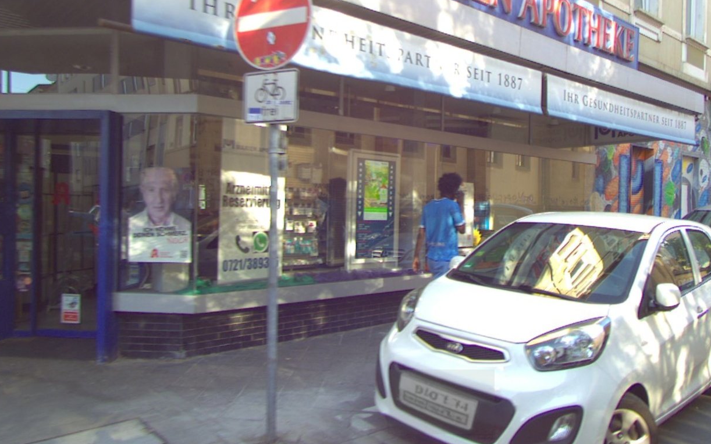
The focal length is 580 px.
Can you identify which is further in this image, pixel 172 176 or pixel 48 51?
pixel 48 51

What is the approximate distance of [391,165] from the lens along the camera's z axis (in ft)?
24.5

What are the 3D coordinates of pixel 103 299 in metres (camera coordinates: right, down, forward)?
(-2.29, 0.68, 5.27)

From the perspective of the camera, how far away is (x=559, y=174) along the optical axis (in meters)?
10.7

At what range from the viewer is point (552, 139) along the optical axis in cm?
1068

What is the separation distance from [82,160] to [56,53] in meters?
4.17

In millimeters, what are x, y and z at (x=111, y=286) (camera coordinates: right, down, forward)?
(-2235, 563, 5315)

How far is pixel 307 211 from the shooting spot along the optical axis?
706 centimetres

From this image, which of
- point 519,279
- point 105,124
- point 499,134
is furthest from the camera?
point 499,134

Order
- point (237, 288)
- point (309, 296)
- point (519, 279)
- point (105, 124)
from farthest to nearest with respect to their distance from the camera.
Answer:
point (309, 296) > point (237, 288) > point (105, 124) > point (519, 279)

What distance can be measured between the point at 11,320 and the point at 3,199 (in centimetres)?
124

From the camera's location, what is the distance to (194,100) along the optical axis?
5236mm

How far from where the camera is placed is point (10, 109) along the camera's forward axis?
531cm

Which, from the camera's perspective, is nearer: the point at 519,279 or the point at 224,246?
the point at 519,279

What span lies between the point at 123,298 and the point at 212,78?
3177 millimetres

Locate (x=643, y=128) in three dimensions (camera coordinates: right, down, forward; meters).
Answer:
(4.01, -1.25, 8.01)

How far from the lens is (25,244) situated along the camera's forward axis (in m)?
6.25

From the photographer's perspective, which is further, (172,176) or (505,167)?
(505,167)

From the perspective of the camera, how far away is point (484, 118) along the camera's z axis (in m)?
9.97

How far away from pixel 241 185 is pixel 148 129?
1.11 meters

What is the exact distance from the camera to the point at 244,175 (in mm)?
6004

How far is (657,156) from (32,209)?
37.7ft

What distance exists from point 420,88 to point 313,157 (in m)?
2.50
